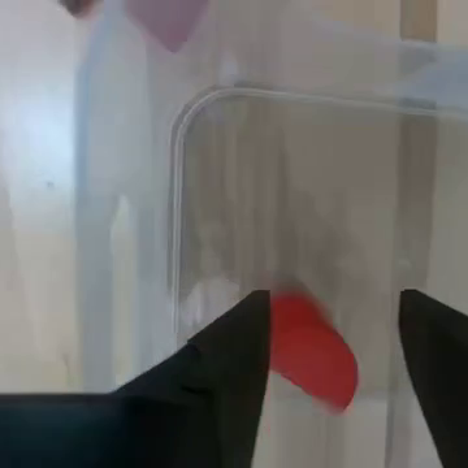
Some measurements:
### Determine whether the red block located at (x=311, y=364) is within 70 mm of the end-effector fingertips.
yep

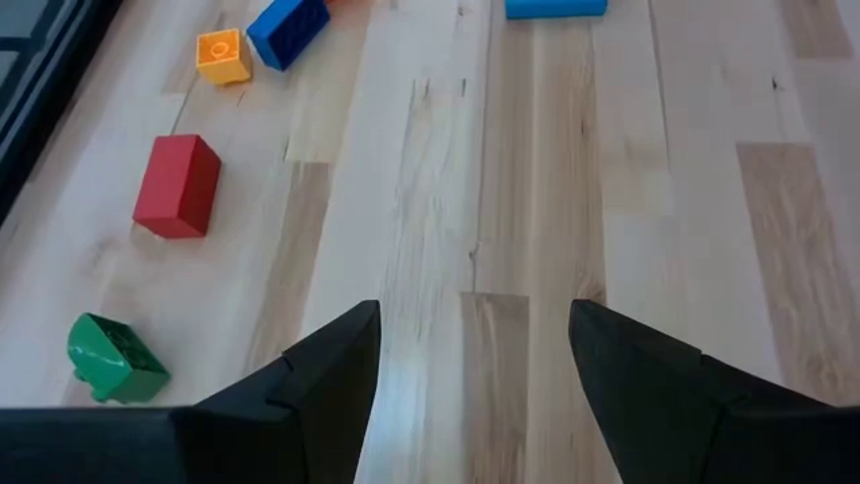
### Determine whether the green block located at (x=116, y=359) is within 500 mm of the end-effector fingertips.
yep

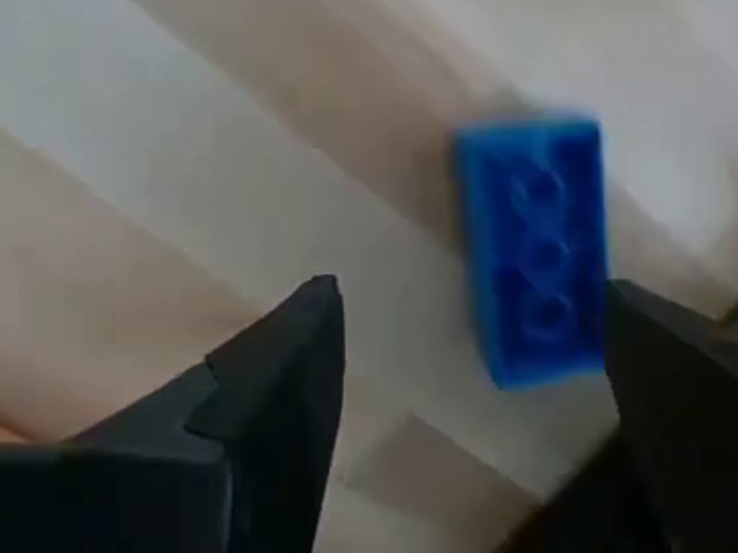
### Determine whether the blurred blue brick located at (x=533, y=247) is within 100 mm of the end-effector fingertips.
yep

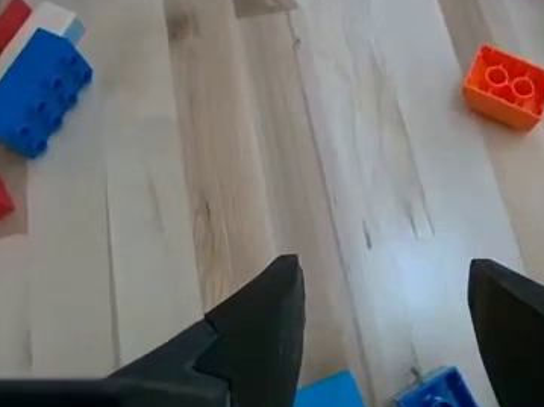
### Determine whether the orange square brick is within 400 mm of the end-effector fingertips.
yep

